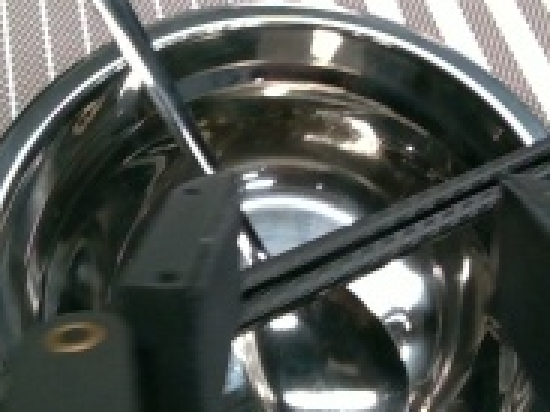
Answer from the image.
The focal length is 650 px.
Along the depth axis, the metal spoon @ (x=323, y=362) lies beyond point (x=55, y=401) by 3.7 in.
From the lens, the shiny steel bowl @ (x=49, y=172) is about 5.8 in away.
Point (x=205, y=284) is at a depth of 3.0 in.
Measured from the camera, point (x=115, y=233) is 6.7 in away.
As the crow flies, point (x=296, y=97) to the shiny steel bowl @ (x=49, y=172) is 2.6 in.
